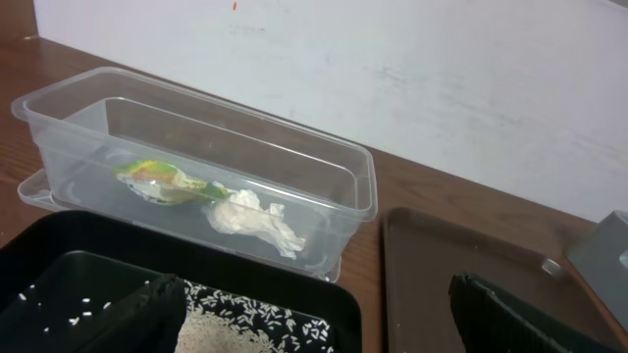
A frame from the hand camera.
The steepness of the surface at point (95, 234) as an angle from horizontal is 80 degrees.
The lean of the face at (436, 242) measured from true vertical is 87 degrees.
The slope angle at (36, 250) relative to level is 81 degrees.
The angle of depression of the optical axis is 33 degrees.
